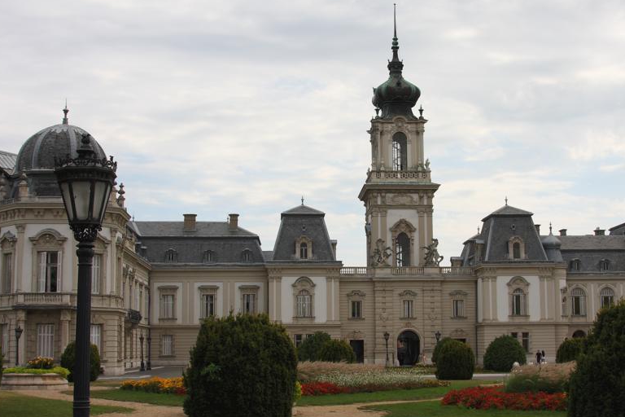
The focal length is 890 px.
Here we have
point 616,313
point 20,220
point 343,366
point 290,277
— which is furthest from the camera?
point 290,277

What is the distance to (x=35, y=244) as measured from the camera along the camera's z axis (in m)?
47.8

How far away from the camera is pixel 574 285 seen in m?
70.2

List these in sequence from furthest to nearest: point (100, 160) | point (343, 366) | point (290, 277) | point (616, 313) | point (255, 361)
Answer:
point (290, 277) > point (343, 366) > point (255, 361) > point (616, 313) > point (100, 160)

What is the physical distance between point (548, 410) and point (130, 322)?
1441 inches

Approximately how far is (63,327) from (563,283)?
1512 inches

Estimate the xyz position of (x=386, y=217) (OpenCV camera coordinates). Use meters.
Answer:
(5.70, 0.66, 68.98)

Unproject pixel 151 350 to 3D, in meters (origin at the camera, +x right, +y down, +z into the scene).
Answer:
(-12.05, 10.66, 67.25)

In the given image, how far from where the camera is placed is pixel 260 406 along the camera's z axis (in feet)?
61.3

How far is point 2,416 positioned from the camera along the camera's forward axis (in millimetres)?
24299

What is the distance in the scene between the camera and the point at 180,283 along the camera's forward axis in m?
68.3

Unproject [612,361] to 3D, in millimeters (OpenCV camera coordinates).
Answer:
(5155, 2623, 15161)

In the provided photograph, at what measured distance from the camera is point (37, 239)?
47706mm

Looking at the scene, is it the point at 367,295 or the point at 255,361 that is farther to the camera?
the point at 367,295

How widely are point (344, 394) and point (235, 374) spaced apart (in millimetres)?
14555

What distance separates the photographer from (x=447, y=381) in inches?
1531

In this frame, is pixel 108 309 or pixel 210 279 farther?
pixel 210 279

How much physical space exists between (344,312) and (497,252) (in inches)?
490

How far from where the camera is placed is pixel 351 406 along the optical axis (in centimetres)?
2834

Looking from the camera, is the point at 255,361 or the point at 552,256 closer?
the point at 255,361

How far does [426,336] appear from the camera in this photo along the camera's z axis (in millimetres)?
66442

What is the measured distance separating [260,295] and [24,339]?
2382 centimetres

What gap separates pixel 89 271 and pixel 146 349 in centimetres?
5696
